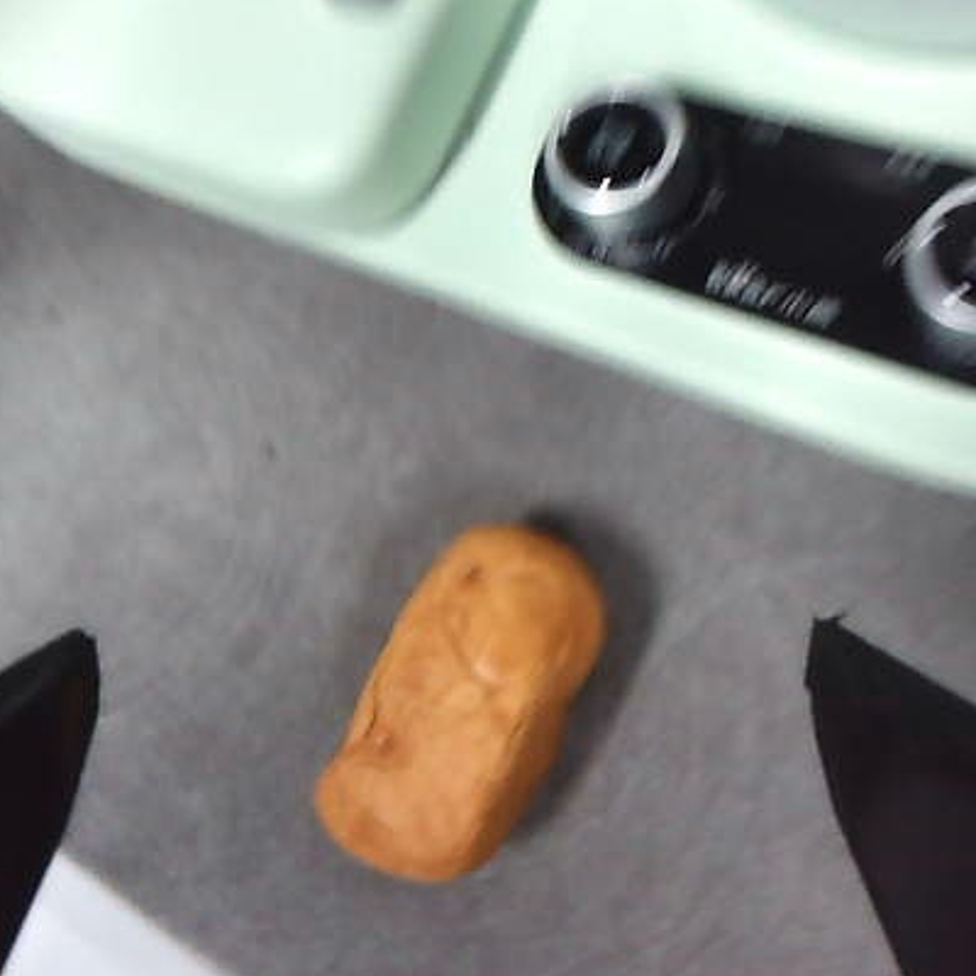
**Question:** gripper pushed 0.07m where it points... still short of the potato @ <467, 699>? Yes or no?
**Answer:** yes

